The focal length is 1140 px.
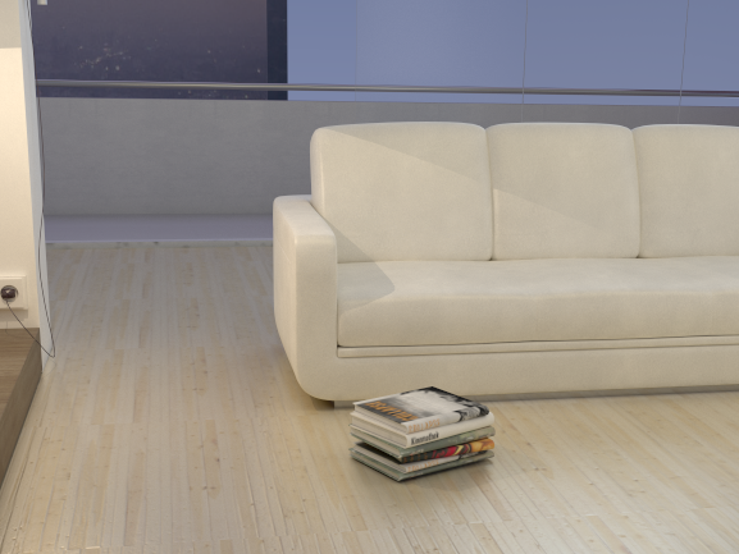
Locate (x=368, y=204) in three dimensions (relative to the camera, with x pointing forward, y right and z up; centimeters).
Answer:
(405, 0, 26)

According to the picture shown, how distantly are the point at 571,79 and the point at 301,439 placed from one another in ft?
13.4

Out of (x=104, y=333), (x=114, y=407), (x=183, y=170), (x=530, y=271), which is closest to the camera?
(x=114, y=407)

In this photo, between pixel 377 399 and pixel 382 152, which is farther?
pixel 382 152

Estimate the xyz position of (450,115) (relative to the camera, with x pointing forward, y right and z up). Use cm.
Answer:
(669, 47, 94)

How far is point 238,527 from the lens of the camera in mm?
2679

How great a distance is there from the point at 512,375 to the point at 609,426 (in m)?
0.37

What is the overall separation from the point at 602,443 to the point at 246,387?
1.23 m

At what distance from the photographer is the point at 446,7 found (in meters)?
6.57

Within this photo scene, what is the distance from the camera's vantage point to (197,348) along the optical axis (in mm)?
4318

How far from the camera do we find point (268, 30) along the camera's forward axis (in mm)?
13960

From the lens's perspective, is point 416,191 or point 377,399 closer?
point 377,399

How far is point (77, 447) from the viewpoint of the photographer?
3224mm

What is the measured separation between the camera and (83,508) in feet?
9.14

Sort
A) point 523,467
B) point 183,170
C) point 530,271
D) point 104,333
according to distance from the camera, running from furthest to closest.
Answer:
point 183,170, point 104,333, point 530,271, point 523,467

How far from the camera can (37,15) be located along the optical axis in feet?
36.3

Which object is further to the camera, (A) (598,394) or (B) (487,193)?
(B) (487,193)

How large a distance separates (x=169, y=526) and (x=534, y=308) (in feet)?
4.80

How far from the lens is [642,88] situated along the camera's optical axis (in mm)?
6865

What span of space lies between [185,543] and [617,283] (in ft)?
5.87

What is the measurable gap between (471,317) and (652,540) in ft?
3.71

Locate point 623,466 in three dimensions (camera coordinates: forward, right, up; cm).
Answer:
(311, 71, -53)

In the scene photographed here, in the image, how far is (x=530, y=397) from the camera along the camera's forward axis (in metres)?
3.71
